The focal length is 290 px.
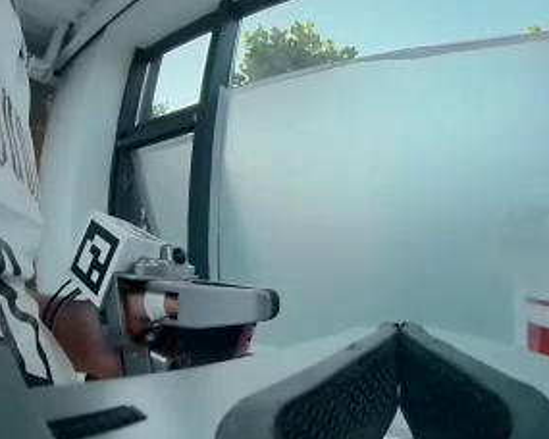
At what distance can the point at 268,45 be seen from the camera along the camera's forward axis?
1.417 meters

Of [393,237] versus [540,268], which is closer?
[540,268]

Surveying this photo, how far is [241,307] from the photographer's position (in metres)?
0.247

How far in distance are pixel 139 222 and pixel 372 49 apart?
1761 millimetres

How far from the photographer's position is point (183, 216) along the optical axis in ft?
5.622

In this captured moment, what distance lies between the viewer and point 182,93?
182.1 cm

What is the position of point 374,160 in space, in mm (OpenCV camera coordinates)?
(364, -220, 1033)

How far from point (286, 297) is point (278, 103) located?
2.837 ft

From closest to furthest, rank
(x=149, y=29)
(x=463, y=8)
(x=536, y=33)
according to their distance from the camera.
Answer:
(x=536, y=33)
(x=463, y=8)
(x=149, y=29)

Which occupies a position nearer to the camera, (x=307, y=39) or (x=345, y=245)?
(x=345, y=245)

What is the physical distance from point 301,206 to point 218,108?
2.357ft

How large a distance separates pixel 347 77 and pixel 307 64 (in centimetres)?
24.8

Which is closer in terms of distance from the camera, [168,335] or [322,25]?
[168,335]

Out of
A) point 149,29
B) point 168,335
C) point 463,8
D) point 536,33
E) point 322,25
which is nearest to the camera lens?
point 168,335

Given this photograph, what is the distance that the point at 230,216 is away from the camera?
1474 millimetres

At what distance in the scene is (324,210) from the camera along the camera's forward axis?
3.813 feet

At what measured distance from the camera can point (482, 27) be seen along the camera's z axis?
76.9 cm

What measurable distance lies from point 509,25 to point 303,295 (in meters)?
1.388

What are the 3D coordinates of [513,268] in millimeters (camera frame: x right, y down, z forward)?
(387, 99, 377)

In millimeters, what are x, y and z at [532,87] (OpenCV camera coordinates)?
(853, -460, 662)

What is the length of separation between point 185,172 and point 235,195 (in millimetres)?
430

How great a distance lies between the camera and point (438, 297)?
891mm

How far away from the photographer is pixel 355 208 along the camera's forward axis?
108.0 centimetres
